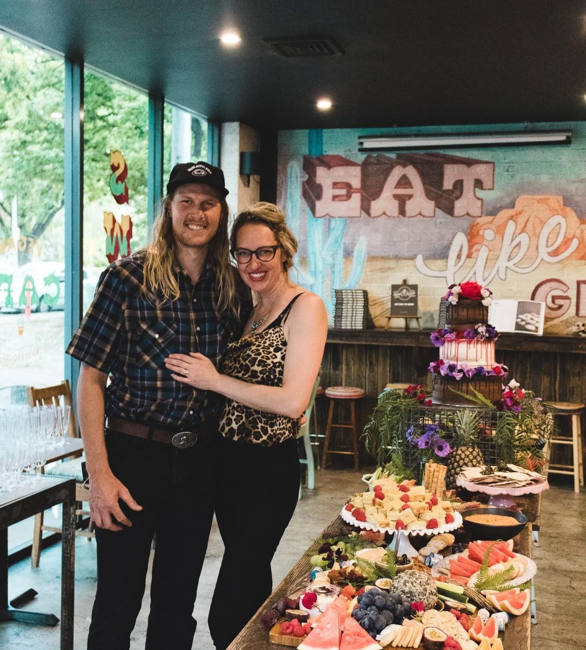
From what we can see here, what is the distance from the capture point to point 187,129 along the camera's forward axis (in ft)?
20.2

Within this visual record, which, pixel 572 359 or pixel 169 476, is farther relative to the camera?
pixel 572 359

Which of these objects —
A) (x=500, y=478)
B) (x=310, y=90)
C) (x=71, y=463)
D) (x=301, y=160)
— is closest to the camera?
(x=500, y=478)

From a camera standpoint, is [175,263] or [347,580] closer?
[347,580]

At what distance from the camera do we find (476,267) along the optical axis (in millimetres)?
6602

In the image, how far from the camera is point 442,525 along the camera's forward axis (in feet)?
7.32

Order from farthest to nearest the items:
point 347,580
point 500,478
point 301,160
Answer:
point 301,160 > point 500,478 > point 347,580

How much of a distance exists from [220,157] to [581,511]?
4.17 metres

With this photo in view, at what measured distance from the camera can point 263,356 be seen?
2.18 metres

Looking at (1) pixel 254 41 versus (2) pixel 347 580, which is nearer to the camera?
(2) pixel 347 580

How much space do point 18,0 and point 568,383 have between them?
16.6 feet

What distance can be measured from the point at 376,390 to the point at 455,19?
3.69 meters

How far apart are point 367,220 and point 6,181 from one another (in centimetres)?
352

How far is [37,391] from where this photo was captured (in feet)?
13.6

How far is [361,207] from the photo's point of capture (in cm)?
684

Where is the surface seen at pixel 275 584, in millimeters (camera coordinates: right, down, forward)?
(-99, 1437, 4113)

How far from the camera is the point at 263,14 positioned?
3.82 metres

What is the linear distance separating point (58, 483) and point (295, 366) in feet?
4.03

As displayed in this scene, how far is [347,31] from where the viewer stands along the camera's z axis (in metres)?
4.05

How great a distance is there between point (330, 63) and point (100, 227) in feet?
6.03

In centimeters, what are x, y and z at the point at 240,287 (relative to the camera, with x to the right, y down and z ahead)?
(-17, -12, 235)

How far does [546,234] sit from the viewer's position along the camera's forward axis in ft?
21.1

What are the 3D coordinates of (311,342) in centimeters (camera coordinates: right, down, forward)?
(6, 5, 216)
